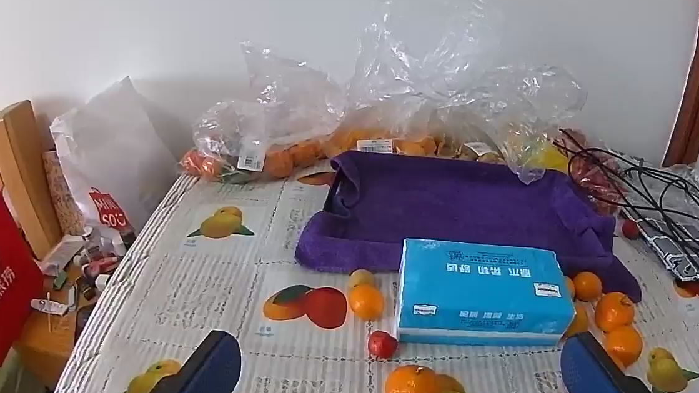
1. Which way, left or right in the camera's view, would the blue tissue pack move if kicked on the side turned toward the small orange at [621, 342]?
[A] right
[B] left
[B]
2. Which direction should a lid resting on the small orange at [621, 342] be shifted in the image to cover the blue tissue pack instead, right or left?
[A] right
[B] left
[B]
